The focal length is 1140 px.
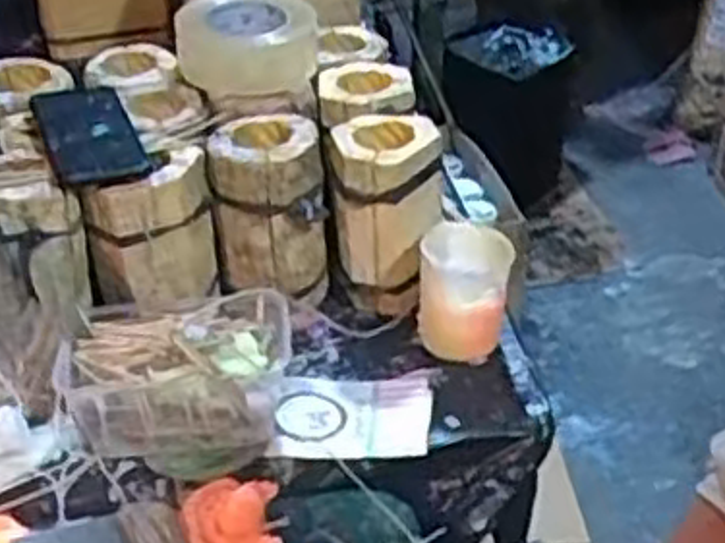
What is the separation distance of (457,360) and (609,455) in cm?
102.8

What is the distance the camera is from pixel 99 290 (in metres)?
0.926

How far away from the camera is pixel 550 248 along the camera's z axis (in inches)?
92.11

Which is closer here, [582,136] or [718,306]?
[718,306]

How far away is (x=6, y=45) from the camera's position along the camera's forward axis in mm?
1439

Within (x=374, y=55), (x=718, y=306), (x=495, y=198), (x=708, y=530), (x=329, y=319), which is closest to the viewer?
(x=708, y=530)

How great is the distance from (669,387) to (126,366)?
1.350 metres

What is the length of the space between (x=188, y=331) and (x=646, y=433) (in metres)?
1.238

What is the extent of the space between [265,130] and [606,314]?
136.8cm

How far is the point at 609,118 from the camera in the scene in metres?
2.685

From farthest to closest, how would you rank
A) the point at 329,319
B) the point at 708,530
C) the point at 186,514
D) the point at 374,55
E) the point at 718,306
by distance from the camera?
the point at 718,306 > the point at 374,55 > the point at 329,319 > the point at 186,514 > the point at 708,530

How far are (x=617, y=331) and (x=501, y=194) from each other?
1.521 feet

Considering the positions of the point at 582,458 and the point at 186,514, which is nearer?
the point at 186,514

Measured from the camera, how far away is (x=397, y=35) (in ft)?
6.507

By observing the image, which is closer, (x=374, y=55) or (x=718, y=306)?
(x=374, y=55)

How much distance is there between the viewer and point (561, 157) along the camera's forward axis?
2533mm

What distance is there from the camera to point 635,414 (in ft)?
6.307

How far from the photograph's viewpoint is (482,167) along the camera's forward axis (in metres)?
1.855

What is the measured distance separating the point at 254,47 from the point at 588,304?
1.318 m

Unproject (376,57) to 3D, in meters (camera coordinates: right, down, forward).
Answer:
(0.013, -0.206, 1.094)

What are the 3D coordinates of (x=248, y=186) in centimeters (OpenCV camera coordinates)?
(-9.2, -6.9, 92.3)

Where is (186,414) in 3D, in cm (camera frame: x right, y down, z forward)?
(-12.5, 10.1, 81.1)

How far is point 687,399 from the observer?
194.1 cm
